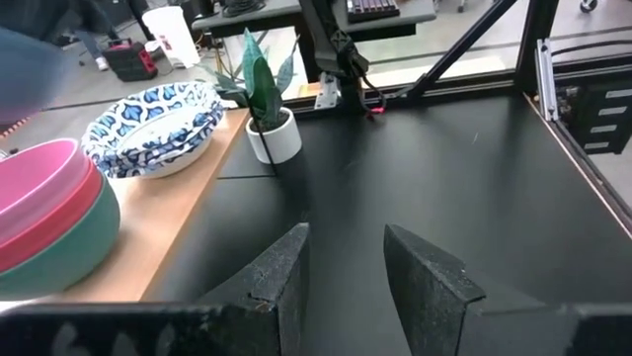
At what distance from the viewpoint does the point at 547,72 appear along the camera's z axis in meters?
0.599

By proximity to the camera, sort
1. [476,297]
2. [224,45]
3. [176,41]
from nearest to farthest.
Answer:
1. [476,297]
2. [224,45]
3. [176,41]

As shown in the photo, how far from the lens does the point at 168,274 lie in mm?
499

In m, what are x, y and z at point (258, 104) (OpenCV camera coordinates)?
(-0.105, -0.134, 0.552)

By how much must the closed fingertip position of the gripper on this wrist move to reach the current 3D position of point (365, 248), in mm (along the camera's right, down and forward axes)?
(57, 77, 350)

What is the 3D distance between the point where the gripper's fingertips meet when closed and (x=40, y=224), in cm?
27.2

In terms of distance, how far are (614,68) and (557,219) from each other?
433mm

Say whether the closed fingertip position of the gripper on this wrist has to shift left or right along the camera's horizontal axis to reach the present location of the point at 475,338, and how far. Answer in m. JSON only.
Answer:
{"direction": "right", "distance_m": 0.017}

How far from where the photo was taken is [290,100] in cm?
80.1

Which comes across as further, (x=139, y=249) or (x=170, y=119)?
(x=170, y=119)

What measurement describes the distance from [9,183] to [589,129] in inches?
39.24

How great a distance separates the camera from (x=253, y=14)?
3.392 feet

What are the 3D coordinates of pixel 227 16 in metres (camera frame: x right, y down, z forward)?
(-0.306, -0.556, 1.068)

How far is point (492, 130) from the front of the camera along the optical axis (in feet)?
1.954

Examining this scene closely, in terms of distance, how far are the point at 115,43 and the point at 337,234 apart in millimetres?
4506

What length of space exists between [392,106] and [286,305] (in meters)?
0.701

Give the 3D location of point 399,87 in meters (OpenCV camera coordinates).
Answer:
(0.189, -0.221, 0.749)

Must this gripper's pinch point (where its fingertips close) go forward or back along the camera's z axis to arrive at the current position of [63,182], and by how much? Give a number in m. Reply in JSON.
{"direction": "forward", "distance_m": 0.159}

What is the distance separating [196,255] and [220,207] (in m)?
0.104

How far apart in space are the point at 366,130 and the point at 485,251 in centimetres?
34.4

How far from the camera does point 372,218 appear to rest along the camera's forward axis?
0.498m

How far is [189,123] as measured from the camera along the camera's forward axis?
384 millimetres

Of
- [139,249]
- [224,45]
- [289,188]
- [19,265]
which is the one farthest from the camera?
[224,45]

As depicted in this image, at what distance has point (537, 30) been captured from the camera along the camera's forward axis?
590 mm

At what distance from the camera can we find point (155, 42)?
147.63 inches

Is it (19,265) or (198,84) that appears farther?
(198,84)

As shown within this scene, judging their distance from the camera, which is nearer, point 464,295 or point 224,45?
point 464,295
